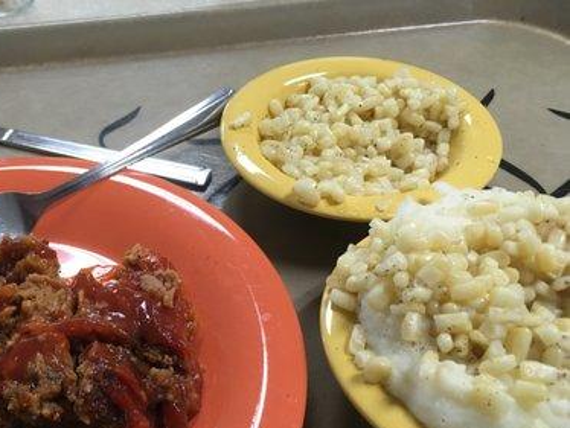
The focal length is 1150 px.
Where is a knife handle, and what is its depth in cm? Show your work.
Pixel: (105, 156)
Edge pixels: (5, 136), (211, 178)
Apparent size = √((211 − 5)² + (178 − 136)²) = 210 px
Actual size ≈ 11.2 cm
Distance from the camera = focal length × actual size ÷ apparent size = 1150 × 11.2 ÷ 210 = 61.3 cm
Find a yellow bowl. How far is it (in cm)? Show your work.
Pixel: (361, 209)
Edge pixels: (221, 124), (502, 151)
Apparent size = √((502 − 221)² + (151 − 124)²) = 282 px
Actual size ≈ 14.3 cm
Distance from the camera = focal length × actual size ÷ apparent size = 1150 × 14.3 ÷ 282 = 58.3 cm
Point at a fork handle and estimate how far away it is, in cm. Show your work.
Pixel: (150, 143)
Edge pixels: (44, 203), (233, 92)
Apparent size = √((233 − 44)² + (203 − 92)²) = 219 px
Actual size ≈ 11.5 cm
Distance from the camera = focal length × actual size ÷ apparent size = 1150 × 11.5 ÷ 219 = 60.4 cm
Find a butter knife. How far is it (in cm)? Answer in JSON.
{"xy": [23, 139], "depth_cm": 64.8}
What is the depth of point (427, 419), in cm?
46.0
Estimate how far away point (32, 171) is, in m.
0.571
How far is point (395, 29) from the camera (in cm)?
73.7
